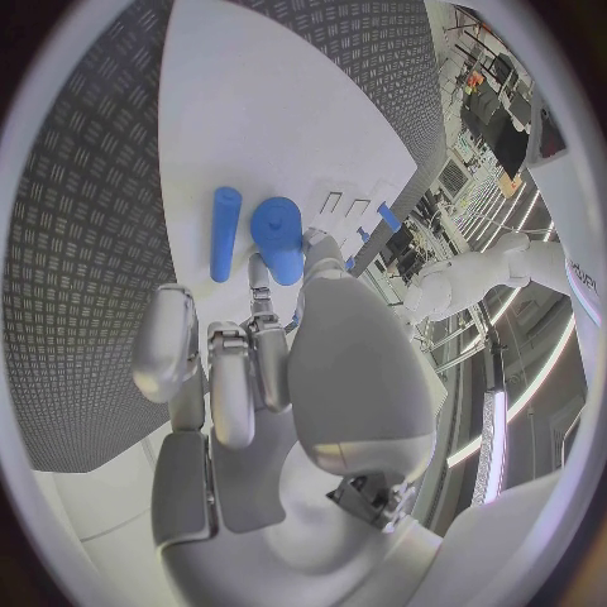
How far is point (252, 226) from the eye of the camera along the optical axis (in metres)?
0.103

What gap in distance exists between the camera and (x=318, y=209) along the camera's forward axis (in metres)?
0.141
